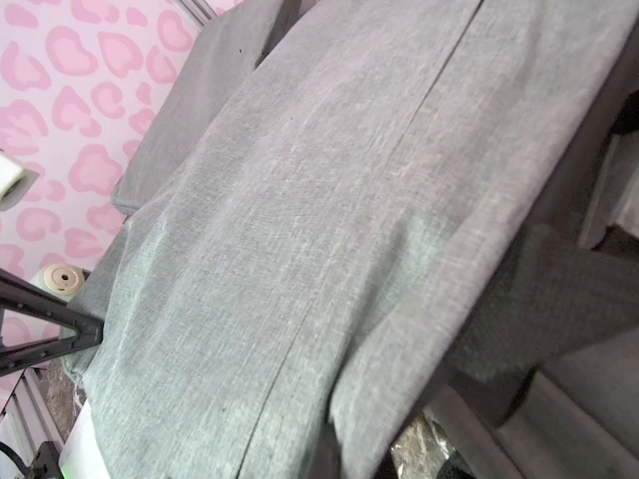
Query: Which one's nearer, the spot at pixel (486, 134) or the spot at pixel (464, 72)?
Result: spot at pixel (486, 134)
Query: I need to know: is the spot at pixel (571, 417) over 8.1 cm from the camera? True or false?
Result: True.
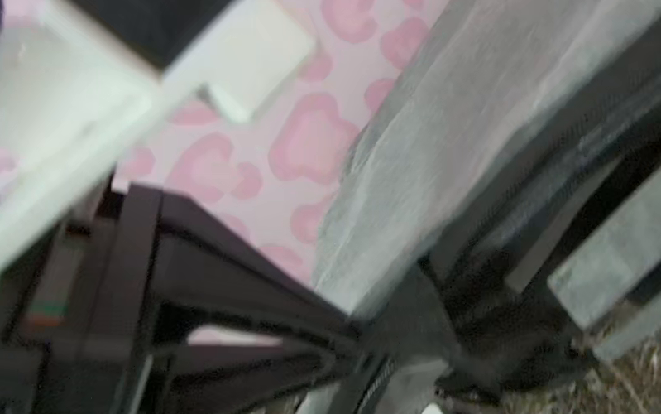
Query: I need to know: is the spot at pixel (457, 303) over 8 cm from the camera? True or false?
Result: True.
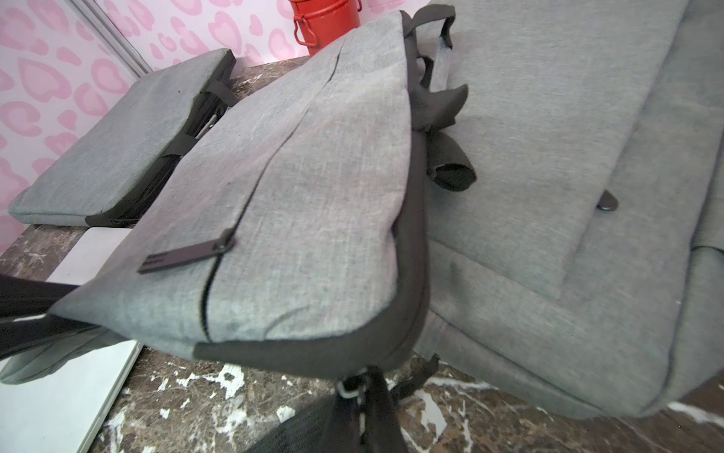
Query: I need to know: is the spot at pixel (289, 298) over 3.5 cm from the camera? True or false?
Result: True.
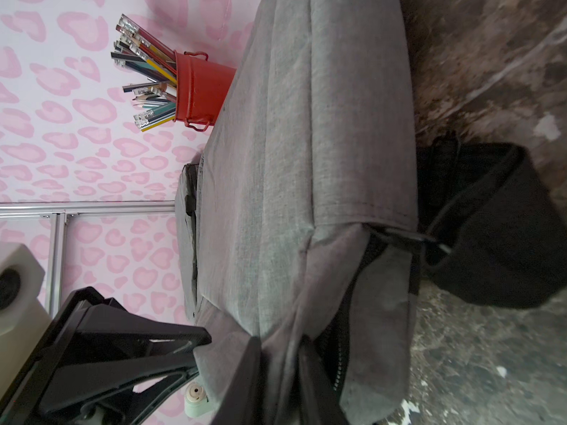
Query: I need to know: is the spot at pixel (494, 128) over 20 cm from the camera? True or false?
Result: False.
